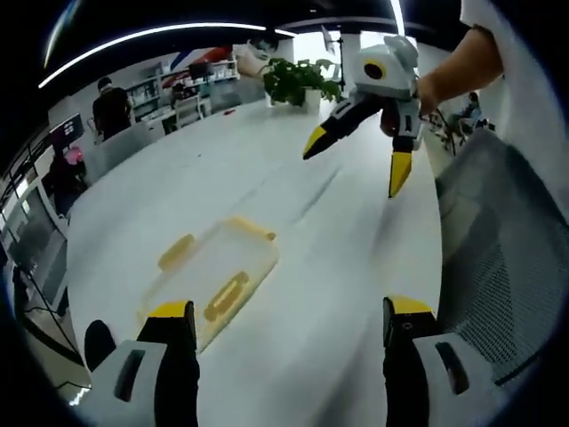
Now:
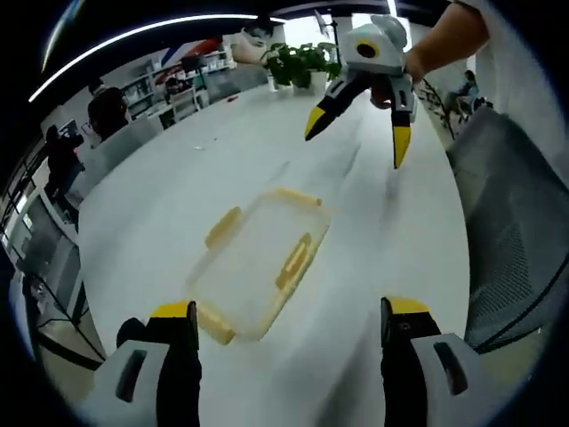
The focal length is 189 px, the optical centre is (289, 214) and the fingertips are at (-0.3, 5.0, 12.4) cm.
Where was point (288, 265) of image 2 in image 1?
[216, 301]
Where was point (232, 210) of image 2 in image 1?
[184, 237]
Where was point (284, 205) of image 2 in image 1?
[239, 234]
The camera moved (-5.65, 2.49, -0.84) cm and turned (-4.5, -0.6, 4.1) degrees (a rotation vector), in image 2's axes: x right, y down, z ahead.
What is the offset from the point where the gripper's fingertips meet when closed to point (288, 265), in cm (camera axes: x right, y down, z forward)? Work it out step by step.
Match in image 1: (216, 301)
Lens distortion: too large to triangulate
Estimated depth ≈ 15.8 cm
Right of the camera = (x - centre x) * depth / focal length = (288 - 289) * 15.8 / 189 = -0.1 cm
Down from the camera = (y - centre y) * depth / focal length = (265 - 214) * 15.8 / 189 = 4.3 cm
Offset = (right, down, depth) - fingertips = (-0.1, 4.3, 15.8) - (-0.3, 5.0, 12.4) = (0.2, -0.7, 3.4) cm
Between the fingers? no
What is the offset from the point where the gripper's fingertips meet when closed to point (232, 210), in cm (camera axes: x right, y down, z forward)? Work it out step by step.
Match in image 1: (184, 237)
Lens distortion: too large to triangulate
Estimated depth ≈ 21.3 cm
Right of the camera ≈ -6.6 cm
Down from the camera ≈ -0.5 cm
Offset = (right, down, depth) - fingertips = (-6.6, -0.5, 21.3) - (-0.3, 5.0, 12.4) = (-6.3, -5.5, 8.9) cm
Between the fingers? no
